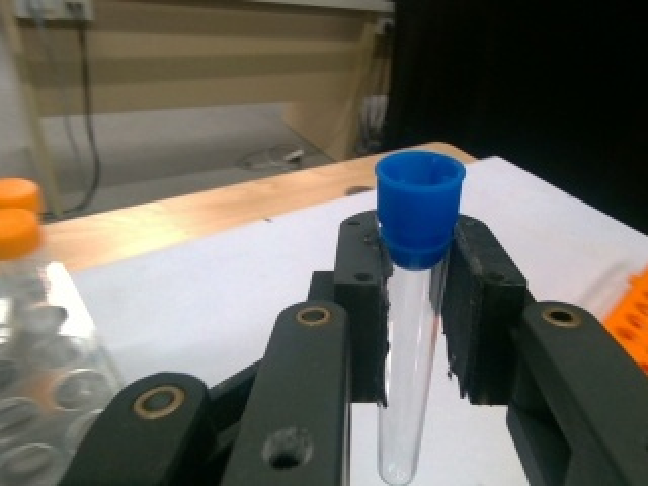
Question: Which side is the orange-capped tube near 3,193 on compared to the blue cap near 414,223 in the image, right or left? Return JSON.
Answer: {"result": "left"}

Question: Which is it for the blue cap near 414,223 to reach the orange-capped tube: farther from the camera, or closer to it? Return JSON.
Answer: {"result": "farther"}

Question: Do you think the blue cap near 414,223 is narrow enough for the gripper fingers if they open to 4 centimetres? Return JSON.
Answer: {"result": true}

